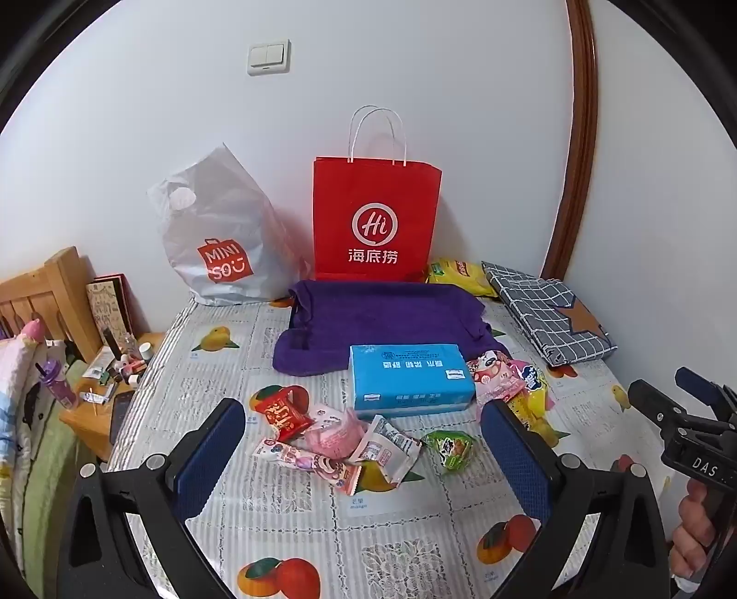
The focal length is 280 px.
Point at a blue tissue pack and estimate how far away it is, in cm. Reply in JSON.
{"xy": [395, 379], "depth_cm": 33.6}
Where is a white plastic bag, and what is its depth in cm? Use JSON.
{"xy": [224, 236], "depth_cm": 42.7}
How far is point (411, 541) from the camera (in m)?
0.223
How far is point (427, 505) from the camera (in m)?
0.255
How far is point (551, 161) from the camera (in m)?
0.560
